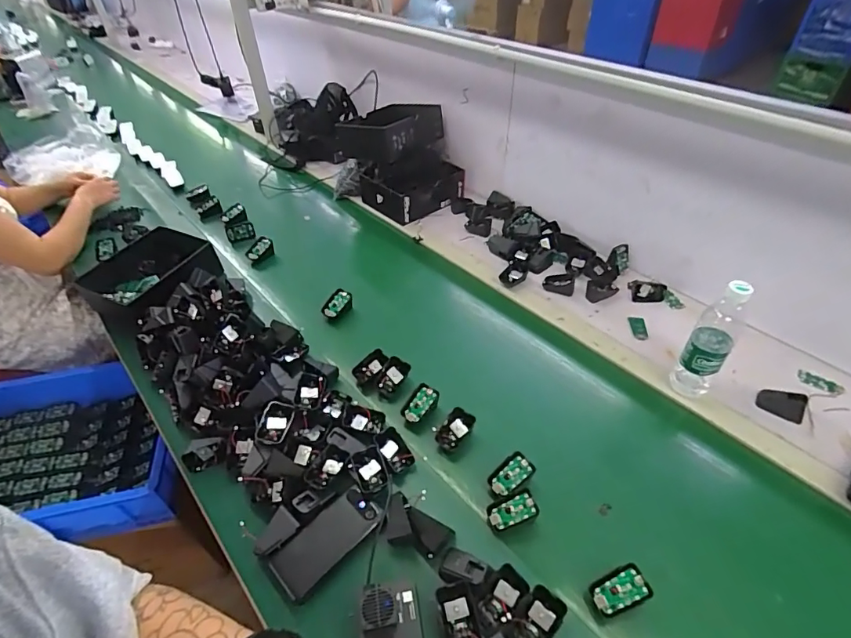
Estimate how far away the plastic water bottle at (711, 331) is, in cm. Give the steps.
Edge pixels: (746, 282), (680, 393)
Physical size ~ 21.0 cm
Size in the image = sqrt((746 - 680)**2 + (393 - 282)**2) = 129 px
Focal length ~ 460 px
Depth = focal length * physical size / size in the image = 460 * 21.0 / 129 = 74.9 cm
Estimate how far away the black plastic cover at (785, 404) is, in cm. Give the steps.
Edge pixels: (756, 395), (805, 411)
Physical size ~ 8.8 cm
Size in the image = sqrt((805 - 756)**2 + (411 - 395)**2) = 52 px
Depth = focal length * physical size / size in the image = 460 * 8.8 / 52 = 77.8 cm
